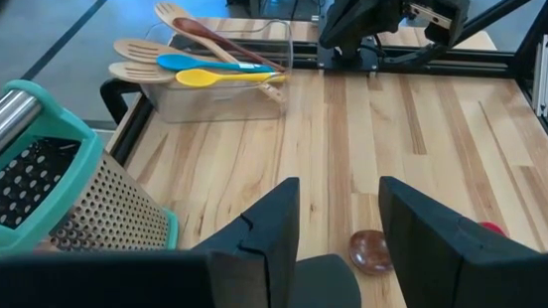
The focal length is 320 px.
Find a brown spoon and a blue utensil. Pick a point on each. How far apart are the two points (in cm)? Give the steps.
Brown spoon: at (368, 251), depth: about 39.9 cm
Blue utensil: at (173, 62), depth: about 51.0 cm
Offset across the image: about 39.2 cm
Depth offset = 51.0 - 39.9 = 11.1 cm
Straight-line distance = sqrt(offset across the image^2 + depth offset^2) = sqrt(39.2^2 + 11.1^2) = 40.7 cm
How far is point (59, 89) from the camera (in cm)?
183.7
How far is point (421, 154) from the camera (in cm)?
53.9
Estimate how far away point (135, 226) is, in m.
0.338
